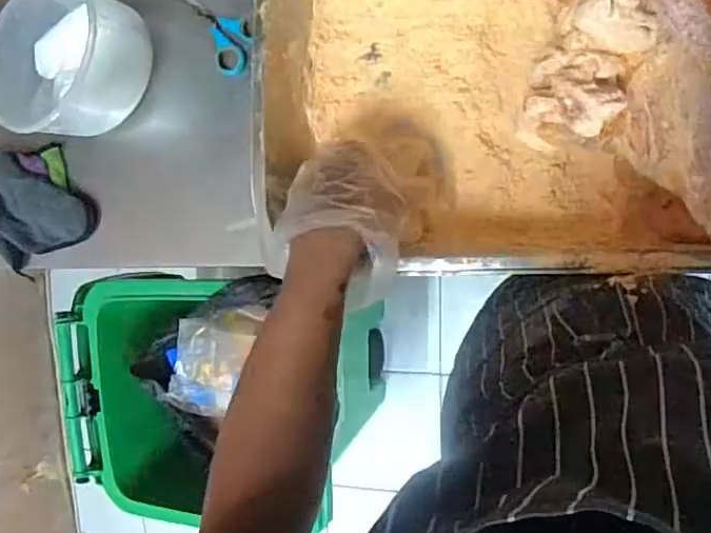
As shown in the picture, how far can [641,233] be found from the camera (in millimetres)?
515

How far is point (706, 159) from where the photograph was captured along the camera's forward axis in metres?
0.342

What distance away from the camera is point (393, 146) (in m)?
0.560

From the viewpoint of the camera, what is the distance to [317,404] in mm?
428

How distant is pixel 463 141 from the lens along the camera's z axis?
0.574 m

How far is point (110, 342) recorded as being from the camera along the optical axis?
107.0 cm

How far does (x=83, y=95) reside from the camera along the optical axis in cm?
61.3

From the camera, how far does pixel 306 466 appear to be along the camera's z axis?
41.1 centimetres
